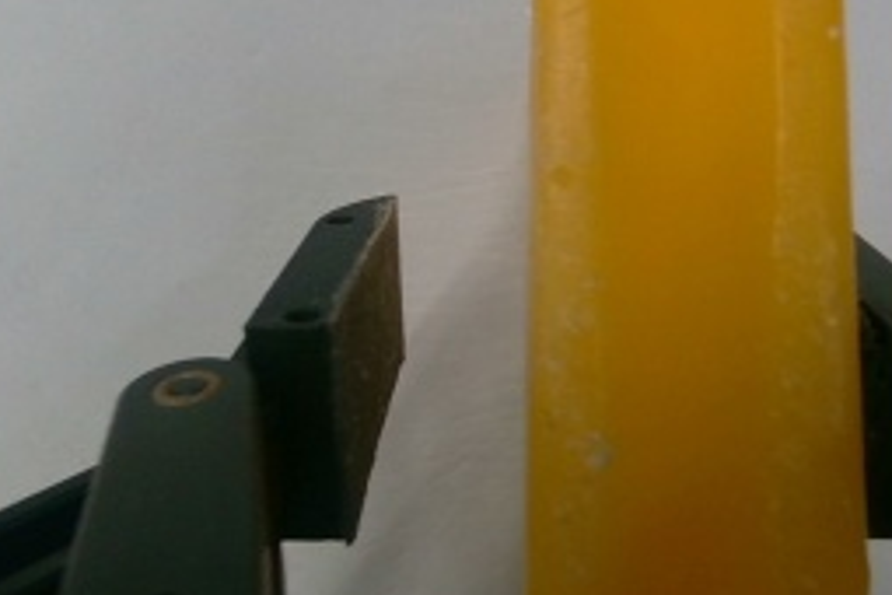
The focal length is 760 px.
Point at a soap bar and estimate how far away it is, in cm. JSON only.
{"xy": [697, 582], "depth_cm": 5.5}
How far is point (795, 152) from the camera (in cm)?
6.9
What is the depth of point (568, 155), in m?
0.069
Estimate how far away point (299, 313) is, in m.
0.077
